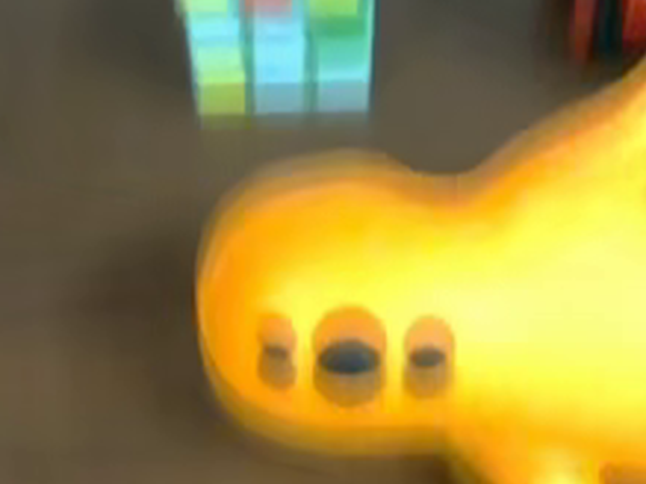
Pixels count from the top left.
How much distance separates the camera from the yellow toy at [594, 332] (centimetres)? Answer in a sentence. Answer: As far as I can tell, the yellow toy at [594, 332] is 19.3 cm from the camera.
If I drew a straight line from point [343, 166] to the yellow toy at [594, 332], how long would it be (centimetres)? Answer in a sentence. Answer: Point [343, 166] and the yellow toy at [594, 332] sit about 12.8 cm from each other.
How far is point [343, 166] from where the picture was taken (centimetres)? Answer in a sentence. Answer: Seen from the camera, point [343, 166] lies at a depth of 30.6 cm.
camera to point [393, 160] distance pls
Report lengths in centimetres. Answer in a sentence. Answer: Relative to the camera, point [393, 160] sits at a depth of 30.7 cm.
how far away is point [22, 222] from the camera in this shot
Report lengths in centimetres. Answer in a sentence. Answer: The estimated depth of point [22, 222] from the camera is 29.3 cm.
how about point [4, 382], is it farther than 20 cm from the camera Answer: Yes.
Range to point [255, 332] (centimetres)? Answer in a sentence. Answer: The z-distance from the camera to point [255, 332] is 19.8 cm.
